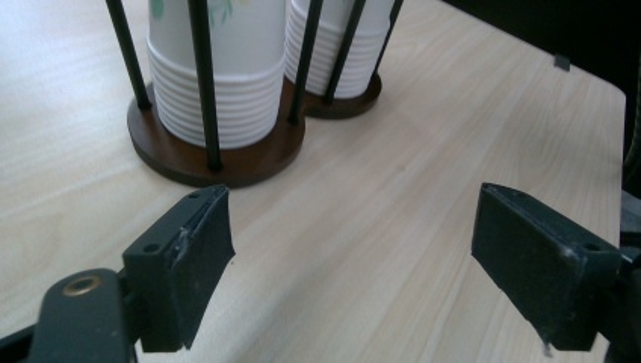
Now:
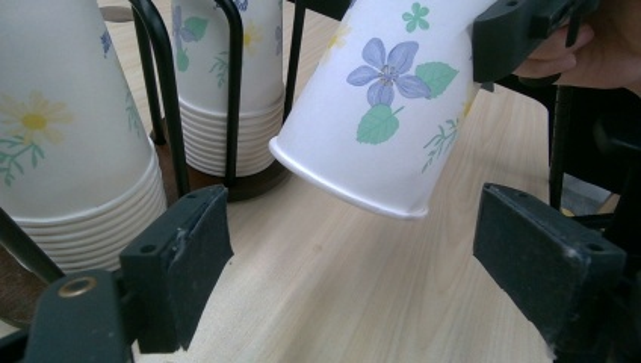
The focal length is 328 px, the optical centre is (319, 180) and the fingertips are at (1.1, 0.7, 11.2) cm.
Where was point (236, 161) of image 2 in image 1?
[337, 79]
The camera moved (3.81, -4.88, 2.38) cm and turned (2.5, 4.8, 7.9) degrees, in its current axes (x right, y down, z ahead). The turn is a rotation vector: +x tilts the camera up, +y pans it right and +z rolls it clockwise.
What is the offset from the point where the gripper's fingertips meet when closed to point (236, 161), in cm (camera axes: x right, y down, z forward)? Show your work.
Match in image 1: (337, 79)
Lens distortion: small
Corrected for the turn = (337, 79) rotated by (-2.5, -4.8, -7.9) degrees = (297, 95)
Disparity in y = 95 - 161 = -66 px
Pixels from centre = 95 - 180 = -85 px
Depth = (focal length × move down - pixels from centre × move ahead) / disparity = (328 × (-4.88) - (-85) × 2.38) / (-66) = (-1600.64 - (-202.3)) / (-66) = -1398.34 / (-66) = 21.2 cm
Right of the camera = (x - centre x) × depth / focal length = (236 - 319) × 21.2 / 328 = -5.4 cm
Down from the camera = (y - centre y) × depth / focal length = (161 - 180) × 21.2 / 328 = -1.2 cm
Offset = (right, down, depth) - fingertips = (-5.4, -1.2, 21.2) - (1.1, 0.7, 11.2) = (-6.5, -1.9, 10.0) cm
Would closing now pinch that exact spot? no
